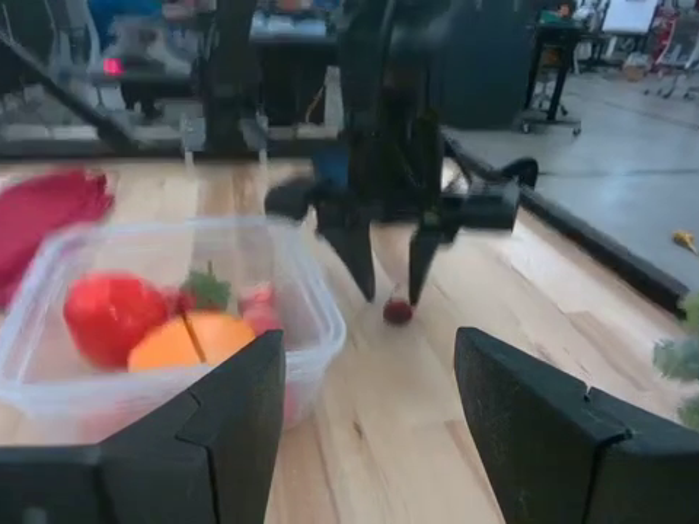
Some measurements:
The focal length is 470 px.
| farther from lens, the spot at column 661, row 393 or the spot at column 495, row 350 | spot at column 661, row 393 |
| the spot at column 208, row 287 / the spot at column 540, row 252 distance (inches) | 13.8 |
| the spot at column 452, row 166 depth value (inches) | 29.3 |
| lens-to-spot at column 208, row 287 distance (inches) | 12.7 |
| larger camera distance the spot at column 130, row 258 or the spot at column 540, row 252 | spot at column 540, row 252 |
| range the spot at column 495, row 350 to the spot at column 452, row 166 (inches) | 27.0 |
